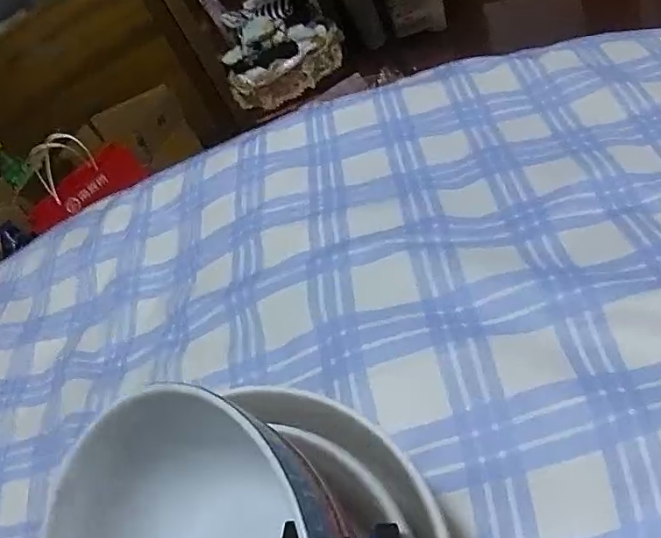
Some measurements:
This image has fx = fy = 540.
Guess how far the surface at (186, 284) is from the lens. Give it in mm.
Roughly 319 mm
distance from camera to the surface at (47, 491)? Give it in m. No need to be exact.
Roughly 0.25 m
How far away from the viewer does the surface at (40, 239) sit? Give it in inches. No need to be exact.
Roughly 18 in
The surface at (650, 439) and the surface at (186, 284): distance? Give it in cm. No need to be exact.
Roughly 26 cm
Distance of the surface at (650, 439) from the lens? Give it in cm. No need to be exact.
Roughly 16 cm
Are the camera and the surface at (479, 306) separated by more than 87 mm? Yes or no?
Yes
